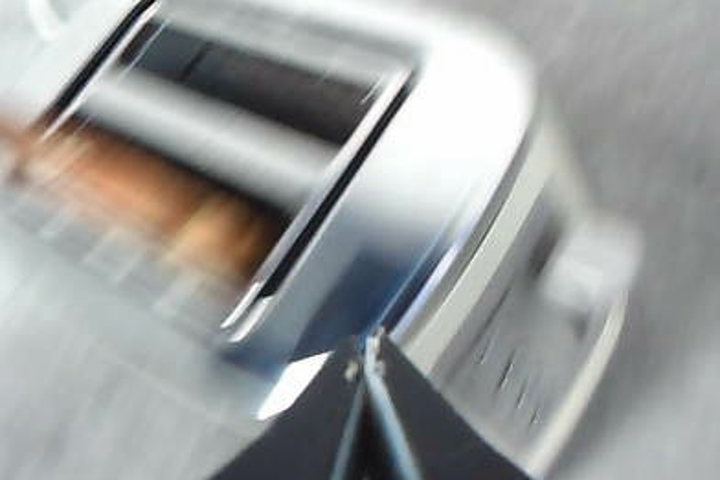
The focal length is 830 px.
Is the toaster seen at 298,184 beyond where the jaws end up after a 7cm advance along their pointing direction? Yes or no?
yes
From the jaws, how far left or right is the toaster seen at 298,184 (cm)?
left: 2.3
